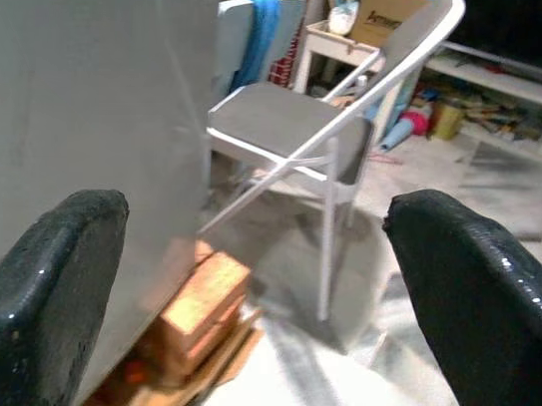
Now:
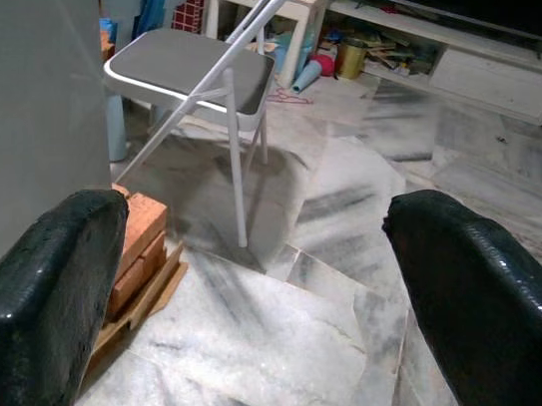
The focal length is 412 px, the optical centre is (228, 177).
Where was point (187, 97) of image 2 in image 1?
[285, 160]
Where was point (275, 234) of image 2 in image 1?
[358, 310]
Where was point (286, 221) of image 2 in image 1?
[371, 296]
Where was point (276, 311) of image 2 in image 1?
[357, 403]
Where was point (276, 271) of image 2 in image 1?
[358, 354]
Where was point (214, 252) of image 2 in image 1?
[291, 322]
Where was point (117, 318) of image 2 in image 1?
[185, 384]
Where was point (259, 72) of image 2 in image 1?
[357, 136]
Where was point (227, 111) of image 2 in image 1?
[326, 179]
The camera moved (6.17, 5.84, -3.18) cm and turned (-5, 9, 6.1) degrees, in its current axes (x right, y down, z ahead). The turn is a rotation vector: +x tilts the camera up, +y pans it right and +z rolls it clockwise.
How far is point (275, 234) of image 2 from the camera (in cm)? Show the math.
Match in image 1: (358, 310)
Lens distortion: small
Corrected for the turn = (358, 310) rotated by (5, -9, -6.1) degrees = (298, 257)
Shift in x = 298 - 275 = 23 px
Pixels from centre = 298 - 228 = 70 px
Depth = (focal length * move right - pixels from centre * move ahead) / shift = (412 * 6.17 - 70 * (-3.18)) / 23 = (2542.04 - (-222.6)) / 23 = 2764.64 / 23 = 120.2 cm
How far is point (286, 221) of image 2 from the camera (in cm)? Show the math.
Match in image 1: (371, 296)
Lens distortion: small
Corrected for the turn = (371, 296) rotated by (5, -9, -6.1) degrees = (309, 242)
Shift in x = 309 - 286 = 23 px
Pixels from centre = 309 - 228 = 81 px
Depth = (focal length * move right - pixels from centre * move ahead) / shift = (412 * 6.17 - 81 * (-3.18)) / 23 = (2542.04 - (-257.58)) / 23 = 2799.62 / 23 = 121.7 cm
